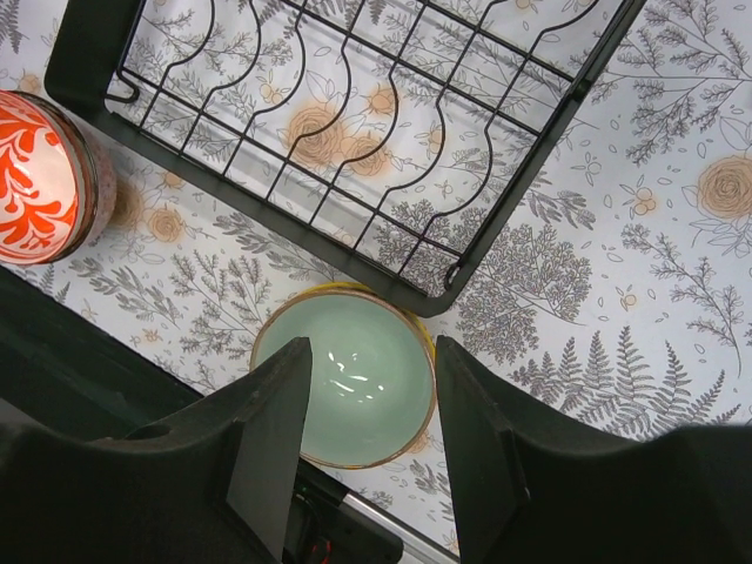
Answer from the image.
[request] fingertips to the pale green bowl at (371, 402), forward component along the approach axis only?
[A] 13.4 centimetres [B] 28.3 centimetres [C] 3.0 centimetres [D] 6.3 centimetres
[reply] D
